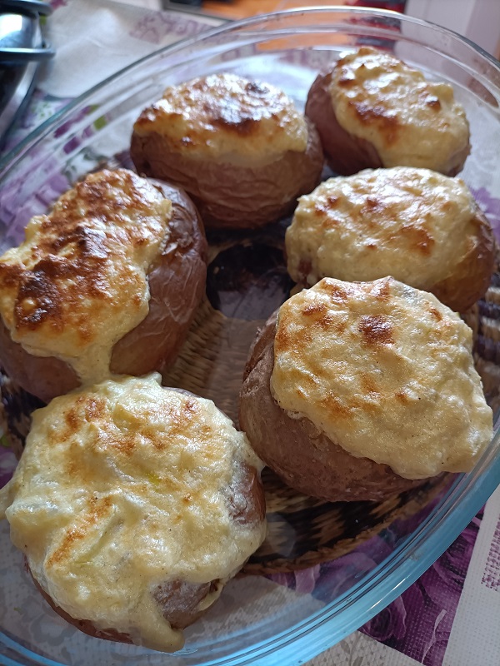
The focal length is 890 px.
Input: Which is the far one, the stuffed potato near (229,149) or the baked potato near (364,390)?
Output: stuffed potato
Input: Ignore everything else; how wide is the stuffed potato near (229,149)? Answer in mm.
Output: 80
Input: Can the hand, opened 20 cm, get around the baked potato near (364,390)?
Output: yes
